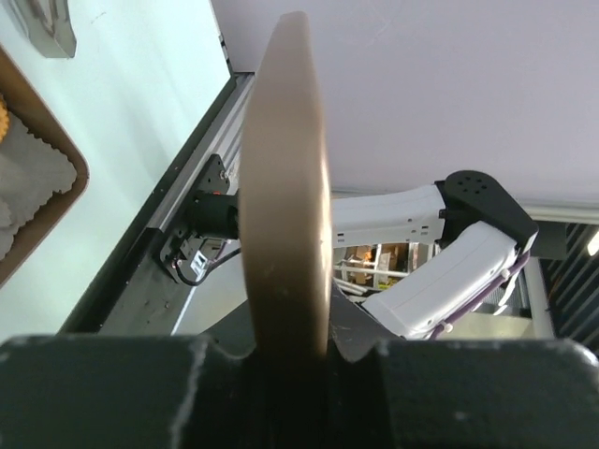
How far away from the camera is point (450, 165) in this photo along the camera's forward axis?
0.756 m

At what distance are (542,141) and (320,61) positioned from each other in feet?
1.421

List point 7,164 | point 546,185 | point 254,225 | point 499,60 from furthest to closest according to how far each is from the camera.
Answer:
point 546,185
point 499,60
point 7,164
point 254,225

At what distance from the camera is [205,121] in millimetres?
542

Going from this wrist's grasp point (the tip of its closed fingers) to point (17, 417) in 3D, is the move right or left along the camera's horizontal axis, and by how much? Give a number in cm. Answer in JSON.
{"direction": "left", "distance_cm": 2.2}

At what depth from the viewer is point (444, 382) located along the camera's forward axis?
0.031m

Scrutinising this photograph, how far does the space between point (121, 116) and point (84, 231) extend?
4.96 inches

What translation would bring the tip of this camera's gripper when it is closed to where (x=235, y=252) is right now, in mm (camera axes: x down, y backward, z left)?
(22, -442, 107)

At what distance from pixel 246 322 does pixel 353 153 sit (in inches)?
28.90

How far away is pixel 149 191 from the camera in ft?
1.427

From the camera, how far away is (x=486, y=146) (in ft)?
2.308

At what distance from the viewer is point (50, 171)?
27.0 centimetres

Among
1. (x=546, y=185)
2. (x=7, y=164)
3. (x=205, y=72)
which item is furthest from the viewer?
(x=546, y=185)

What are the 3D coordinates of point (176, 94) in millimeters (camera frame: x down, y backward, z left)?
(-172, -467, 162)

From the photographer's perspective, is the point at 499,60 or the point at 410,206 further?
the point at 499,60

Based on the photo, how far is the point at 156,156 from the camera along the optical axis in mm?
442

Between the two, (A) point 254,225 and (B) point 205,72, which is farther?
(B) point 205,72

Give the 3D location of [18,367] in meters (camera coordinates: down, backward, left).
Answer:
(0.012, -0.032, 0.025)

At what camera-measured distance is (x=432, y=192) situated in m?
0.430

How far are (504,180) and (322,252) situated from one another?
0.824 m

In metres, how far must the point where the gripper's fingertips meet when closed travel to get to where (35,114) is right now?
0.230

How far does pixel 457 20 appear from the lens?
539mm

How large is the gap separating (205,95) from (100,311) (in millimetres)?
329

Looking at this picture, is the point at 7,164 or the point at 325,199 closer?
the point at 325,199

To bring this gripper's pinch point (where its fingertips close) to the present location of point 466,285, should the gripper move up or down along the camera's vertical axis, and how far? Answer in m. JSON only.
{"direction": "down", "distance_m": 0.039}

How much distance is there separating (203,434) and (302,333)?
0.99 inches

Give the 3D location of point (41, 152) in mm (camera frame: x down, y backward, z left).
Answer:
(-55, -265, 191)
